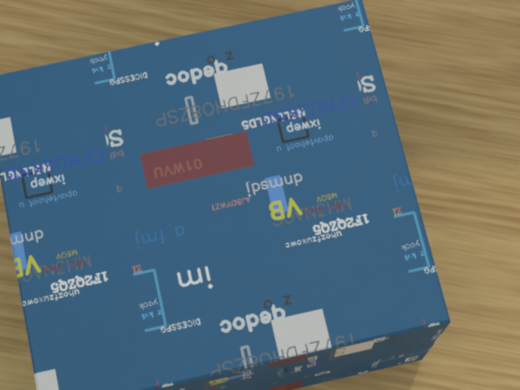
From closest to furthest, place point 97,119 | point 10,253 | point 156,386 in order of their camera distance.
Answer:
point 156,386, point 97,119, point 10,253

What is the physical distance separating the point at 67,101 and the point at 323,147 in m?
0.086

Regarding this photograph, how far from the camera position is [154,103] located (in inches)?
15.96

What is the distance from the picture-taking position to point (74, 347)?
15.06 inches

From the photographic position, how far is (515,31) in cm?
49.6

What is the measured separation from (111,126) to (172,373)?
8.4 centimetres

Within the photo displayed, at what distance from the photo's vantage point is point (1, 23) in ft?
1.636

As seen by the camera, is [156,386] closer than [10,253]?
Yes

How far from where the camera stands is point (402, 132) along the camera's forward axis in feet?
1.588

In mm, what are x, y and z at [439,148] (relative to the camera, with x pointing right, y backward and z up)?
(70, -482, 18)

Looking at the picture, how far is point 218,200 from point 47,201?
55 mm

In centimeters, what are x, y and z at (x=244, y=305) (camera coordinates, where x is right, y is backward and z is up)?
(-0.5, -38.6, -3.5)

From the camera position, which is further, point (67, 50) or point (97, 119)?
point (67, 50)

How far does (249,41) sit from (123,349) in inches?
4.38

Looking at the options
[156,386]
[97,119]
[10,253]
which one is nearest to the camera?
[156,386]

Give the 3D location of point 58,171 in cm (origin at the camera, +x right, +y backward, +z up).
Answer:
(-6.6, -39.9, 0.8)

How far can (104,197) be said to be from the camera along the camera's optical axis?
0.396m

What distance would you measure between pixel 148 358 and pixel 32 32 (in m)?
0.175

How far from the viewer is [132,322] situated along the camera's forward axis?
0.385 metres

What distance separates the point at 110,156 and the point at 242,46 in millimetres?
58

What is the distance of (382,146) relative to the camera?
401mm

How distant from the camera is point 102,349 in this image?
38.2cm
